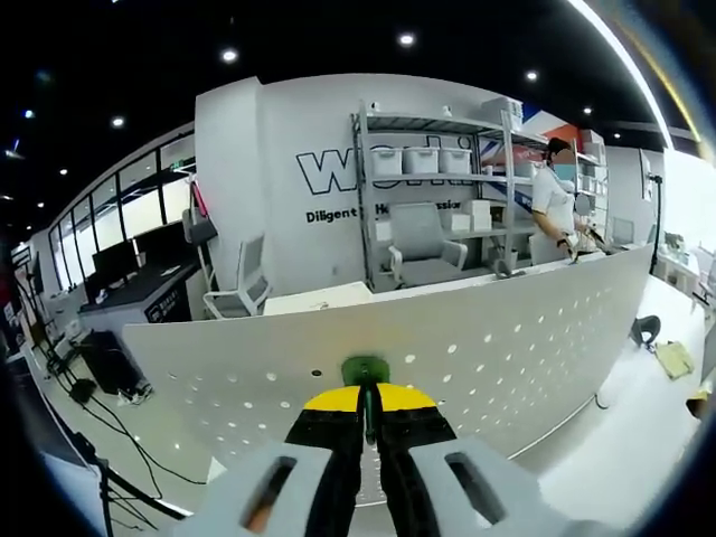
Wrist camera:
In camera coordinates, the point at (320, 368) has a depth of 11.8 centimetres.
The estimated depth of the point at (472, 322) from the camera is 12.2 centimetres.
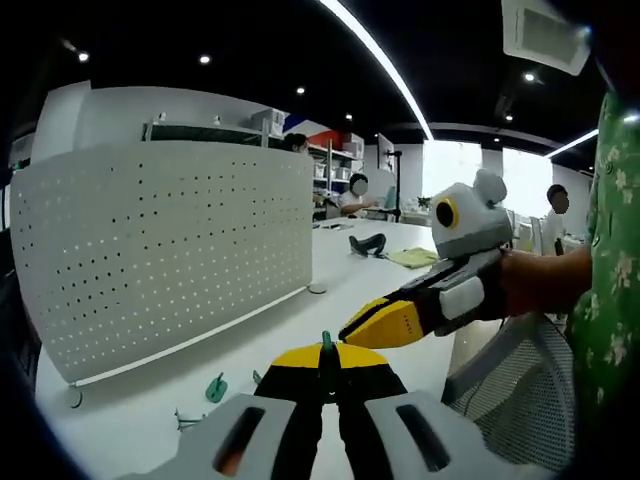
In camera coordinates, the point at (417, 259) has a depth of 83.2 centimetres.
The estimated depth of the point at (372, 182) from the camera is 530.5 centimetres.
